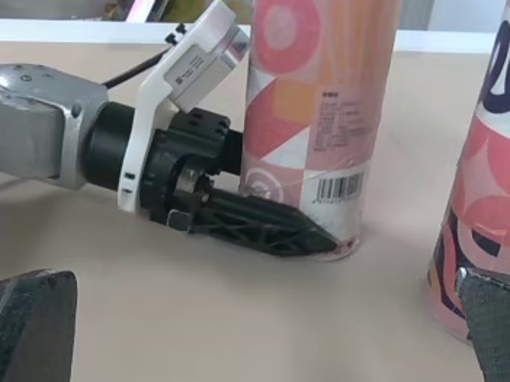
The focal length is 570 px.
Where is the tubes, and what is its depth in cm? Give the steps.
Position in the image: (320, 74)
Edge pixels: (248, 76), (383, 99)
Span in pixels = √((383 - 248)² + (99 - 76)²) = 137 px
Actual span ≈ 6.2 cm
Depth = focal length · actual span / span in pixels = 570 · 6.2 / 137 = 25.8 cm
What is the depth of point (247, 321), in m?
0.262
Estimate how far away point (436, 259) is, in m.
0.260
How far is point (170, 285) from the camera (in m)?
0.280
